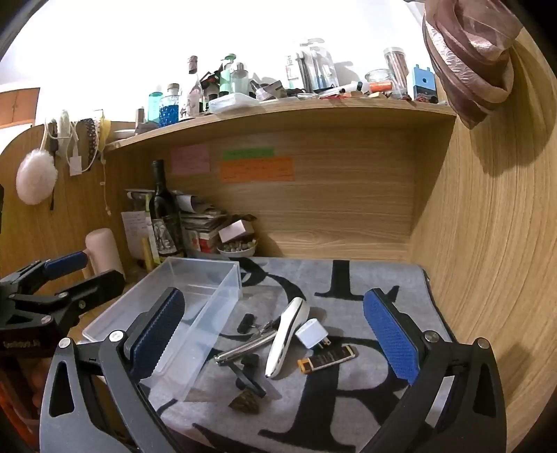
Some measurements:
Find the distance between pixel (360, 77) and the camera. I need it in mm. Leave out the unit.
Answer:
421
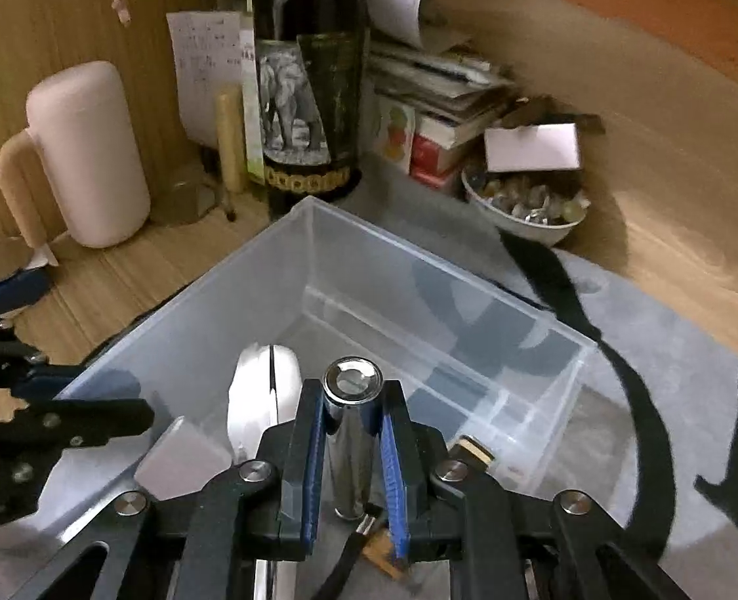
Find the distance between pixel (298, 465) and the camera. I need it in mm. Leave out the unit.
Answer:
82
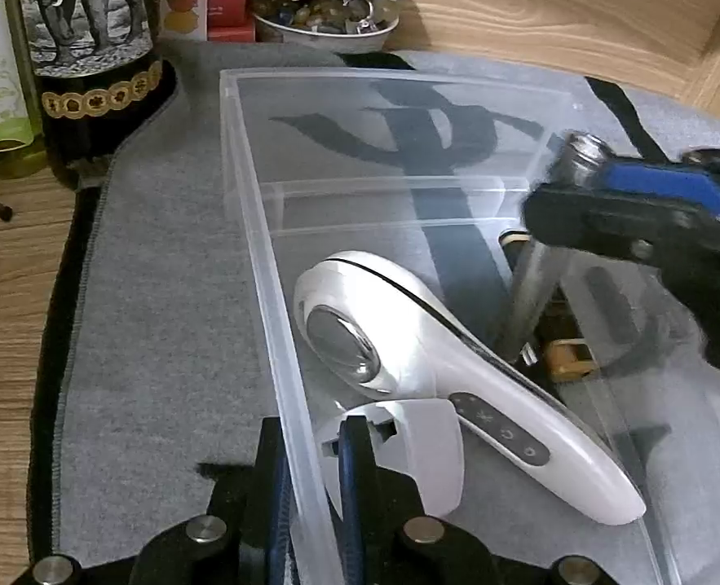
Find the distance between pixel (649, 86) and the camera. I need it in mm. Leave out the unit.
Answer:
491
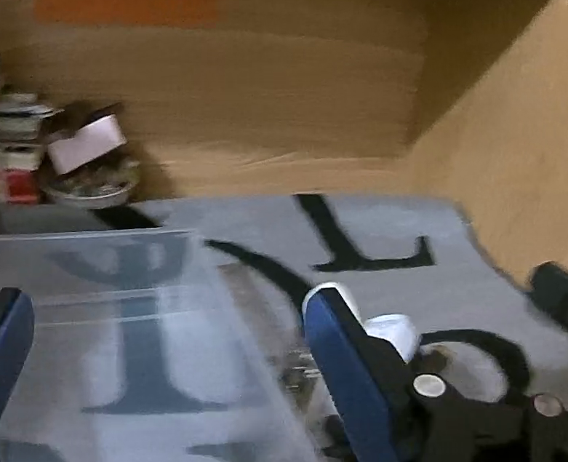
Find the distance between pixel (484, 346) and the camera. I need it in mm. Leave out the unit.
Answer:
402
